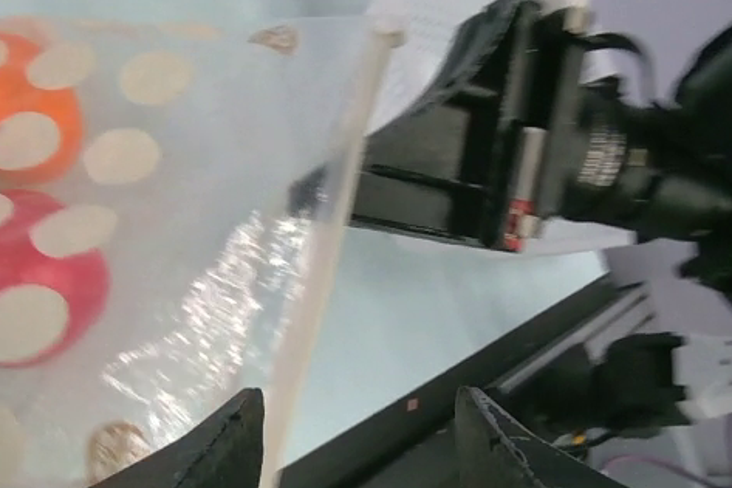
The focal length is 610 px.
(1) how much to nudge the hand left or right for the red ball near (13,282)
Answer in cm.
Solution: left by 12.0 centimetres
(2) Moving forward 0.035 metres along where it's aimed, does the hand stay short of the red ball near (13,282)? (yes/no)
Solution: yes
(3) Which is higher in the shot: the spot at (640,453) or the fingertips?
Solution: the fingertips
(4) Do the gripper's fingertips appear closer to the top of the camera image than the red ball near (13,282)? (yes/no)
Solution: no
